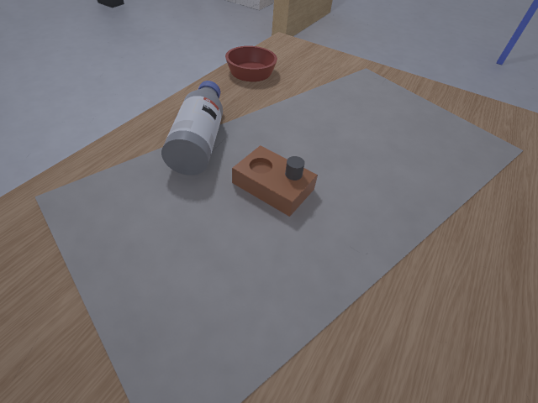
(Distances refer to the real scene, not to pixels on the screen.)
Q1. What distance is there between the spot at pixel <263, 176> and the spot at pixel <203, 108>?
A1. 0.11 m

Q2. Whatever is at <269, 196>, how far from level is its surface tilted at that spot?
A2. 90°

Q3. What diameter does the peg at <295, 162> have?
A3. 0.02 m

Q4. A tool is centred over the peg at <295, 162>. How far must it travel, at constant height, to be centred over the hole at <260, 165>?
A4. 0.04 m

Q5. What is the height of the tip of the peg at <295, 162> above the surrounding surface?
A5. 0.02 m

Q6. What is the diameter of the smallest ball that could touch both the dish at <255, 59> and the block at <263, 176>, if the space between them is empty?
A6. 0.18 m

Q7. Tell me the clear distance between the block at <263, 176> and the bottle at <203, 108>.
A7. 0.03 m

